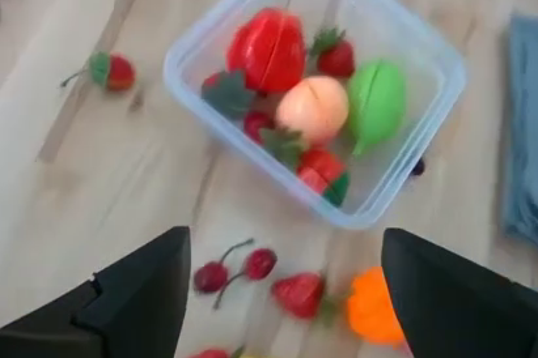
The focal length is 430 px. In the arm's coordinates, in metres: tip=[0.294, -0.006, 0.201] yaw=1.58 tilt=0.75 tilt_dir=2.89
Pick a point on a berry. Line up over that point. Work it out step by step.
Berry: at (212, 273)
Where the gripper would land: (201, 300)
Offset right in the picture ≈ 0.005 m
Offset up in the picture ≈ 0.016 m
Picture right, in the arm's axes = (cos(yaw), sin(yaw)) = (cos(1.58), sin(1.58)) = (-0.009, 1.000)
Picture up, in the arm's axes = (-sin(yaw), cos(yaw)) = (-1.000, -0.009)
Move = offset right × picture right + offset up × picture up = 0.005 × (-0.009, 1.000) + 0.016 × (-1.000, -0.009) = (-0.016, 0.005) m
New position = tip + move = (0.294, -0.006) + (-0.016, 0.005) = (0.278, -0.001) m
Length of the move = √((-0.016)² + 0.005²) = 0.017 m
Lined up already (within 0.02 m)? 0.017 < 0.02, so yes
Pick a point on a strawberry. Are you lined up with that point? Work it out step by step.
Strawberry: at (331, 48)
Where the gripper would land: (201, 300)
Offset right in the picture ≈ 0.094 m
Offset up in the picture ≈ 0.193 m
Picture right, in the arm's axes = (cos(yaw), sin(yaw)) = (cos(1.58), sin(1.58)) = (-0.009, 1.000)
Picture up, in the arm's axes = (-sin(yaw), cos(yaw)) = (-1.000, -0.009)
Move = offset right × picture right + offset up × picture up = 0.094 × (-0.009, 1.000) + 0.193 × (-1.000, -0.009) = (-0.194, 0.092) m
New position = tip + move = (0.294, -0.006) + (-0.194, 0.092) = (0.100, 0.086) m
Length of the move = √((-0.194)² + 0.092²) = 0.215 m
Lined up (within 0.02 m)? 0.215 ≥ 0.02, so no
